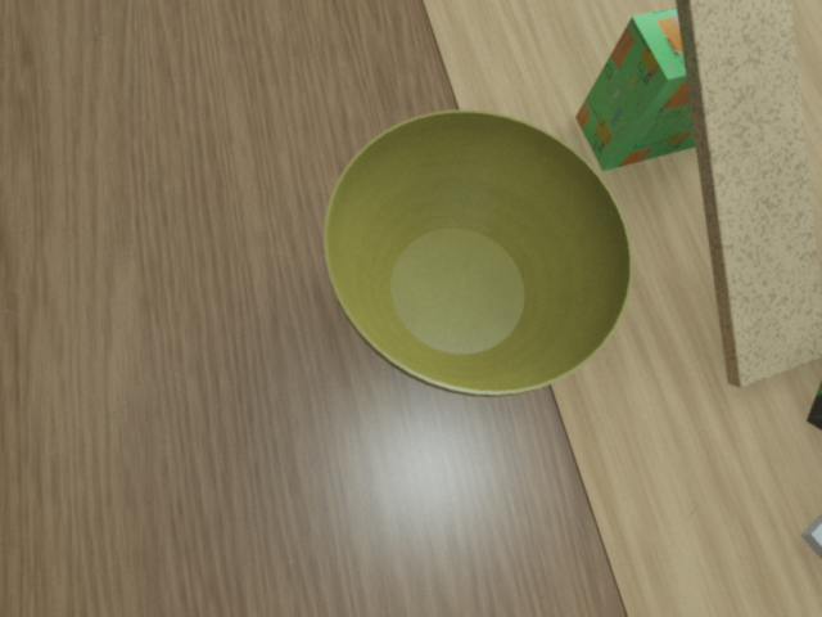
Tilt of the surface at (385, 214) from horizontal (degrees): 51°
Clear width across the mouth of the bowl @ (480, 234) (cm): 12.1 cm
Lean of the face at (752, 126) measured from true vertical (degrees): 59°
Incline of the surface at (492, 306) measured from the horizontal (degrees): 0°
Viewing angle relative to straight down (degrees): 22°
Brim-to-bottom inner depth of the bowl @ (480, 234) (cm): 5.0 cm
